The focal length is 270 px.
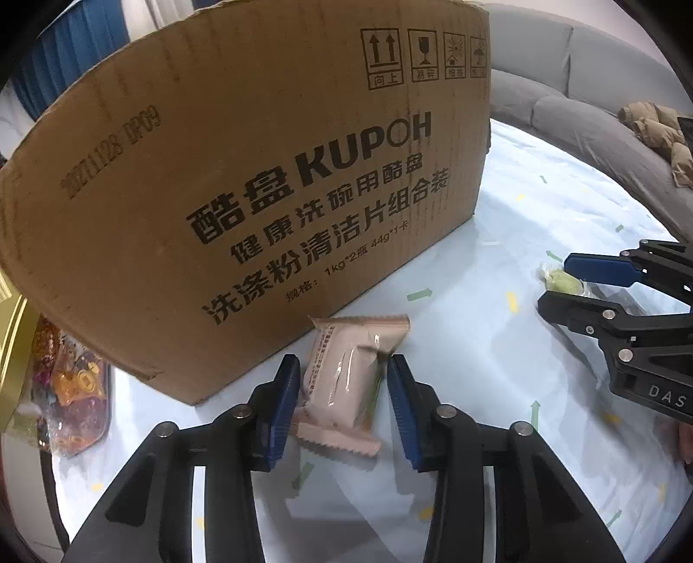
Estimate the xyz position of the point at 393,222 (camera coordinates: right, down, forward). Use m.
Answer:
(0.025, -0.035, 0.126)

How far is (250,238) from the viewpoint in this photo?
8.5cm

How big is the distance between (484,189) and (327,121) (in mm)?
185

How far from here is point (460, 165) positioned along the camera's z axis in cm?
12.7

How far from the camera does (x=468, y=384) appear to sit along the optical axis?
0.113 meters

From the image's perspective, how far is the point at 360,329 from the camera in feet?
0.362

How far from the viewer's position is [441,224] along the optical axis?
0.511 ft

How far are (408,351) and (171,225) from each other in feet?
0.384

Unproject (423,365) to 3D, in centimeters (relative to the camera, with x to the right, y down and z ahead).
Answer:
(3.9, 3.5, 12.4)

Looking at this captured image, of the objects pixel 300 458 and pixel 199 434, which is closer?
pixel 199 434

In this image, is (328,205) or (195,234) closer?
(195,234)

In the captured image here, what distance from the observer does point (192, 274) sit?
8.0 cm

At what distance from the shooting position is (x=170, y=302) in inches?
3.16

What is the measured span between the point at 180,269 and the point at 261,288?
0.035m

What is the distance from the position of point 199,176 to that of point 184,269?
0.103 feet

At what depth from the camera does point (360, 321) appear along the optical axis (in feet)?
0.377

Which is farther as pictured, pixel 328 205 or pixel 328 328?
pixel 328 328
